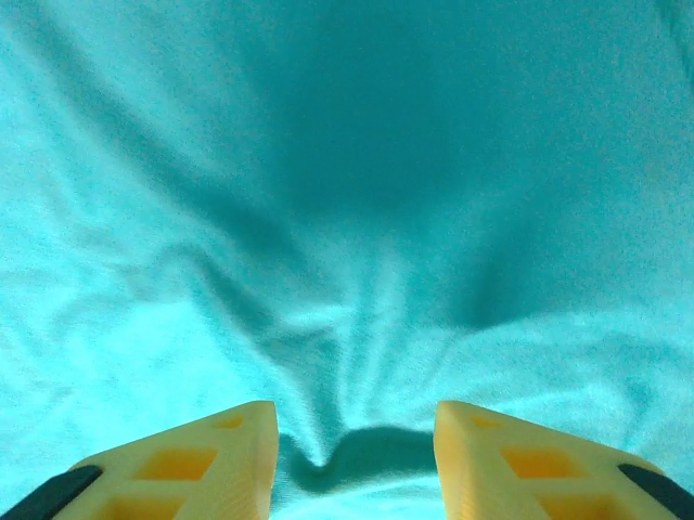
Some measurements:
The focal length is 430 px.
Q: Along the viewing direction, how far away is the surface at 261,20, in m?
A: around 0.086m
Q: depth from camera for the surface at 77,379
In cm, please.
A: around 13.1cm
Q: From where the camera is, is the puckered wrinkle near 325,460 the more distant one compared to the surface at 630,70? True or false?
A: true
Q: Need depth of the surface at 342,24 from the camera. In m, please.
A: around 0.085m
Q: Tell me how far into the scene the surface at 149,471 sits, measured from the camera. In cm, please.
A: around 6.6cm
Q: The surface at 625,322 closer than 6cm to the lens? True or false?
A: false
